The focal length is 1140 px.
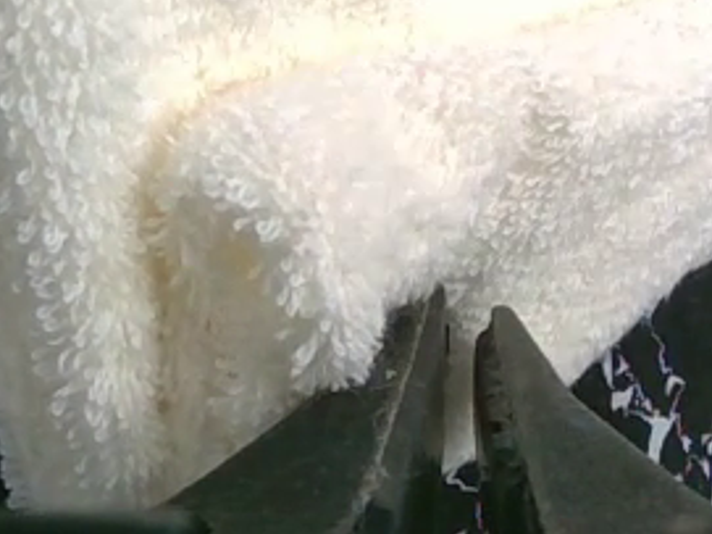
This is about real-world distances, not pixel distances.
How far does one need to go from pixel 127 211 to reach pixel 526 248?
0.055 meters

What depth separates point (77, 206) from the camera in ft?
0.349

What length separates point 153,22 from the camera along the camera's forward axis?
111 millimetres

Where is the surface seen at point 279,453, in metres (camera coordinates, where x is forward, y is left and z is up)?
(0.098, 0.006, -0.016)

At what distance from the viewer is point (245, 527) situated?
8.2 centimetres

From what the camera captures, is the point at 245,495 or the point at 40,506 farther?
the point at 40,506

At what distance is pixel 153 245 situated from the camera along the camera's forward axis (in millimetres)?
114

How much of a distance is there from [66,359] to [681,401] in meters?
0.160

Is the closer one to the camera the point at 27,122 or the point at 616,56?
the point at 27,122

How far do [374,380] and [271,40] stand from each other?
0.038m

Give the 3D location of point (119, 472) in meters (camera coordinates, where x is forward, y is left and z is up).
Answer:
(0.119, 0.024, -0.020)

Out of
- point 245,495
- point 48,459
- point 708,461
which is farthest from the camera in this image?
point 708,461

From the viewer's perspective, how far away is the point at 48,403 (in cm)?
11.4

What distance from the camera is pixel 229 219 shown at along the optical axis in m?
0.111

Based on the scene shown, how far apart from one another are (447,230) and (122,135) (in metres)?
0.038

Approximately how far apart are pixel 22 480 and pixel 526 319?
67 millimetres

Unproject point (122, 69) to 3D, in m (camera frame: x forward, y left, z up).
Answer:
(0.108, 0.022, 0.019)

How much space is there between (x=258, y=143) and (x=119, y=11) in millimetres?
18

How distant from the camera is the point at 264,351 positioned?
11.4 cm

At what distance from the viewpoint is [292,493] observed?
8.8 cm

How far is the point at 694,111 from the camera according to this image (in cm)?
15.8

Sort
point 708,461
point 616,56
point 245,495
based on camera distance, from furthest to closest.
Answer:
point 708,461 → point 616,56 → point 245,495
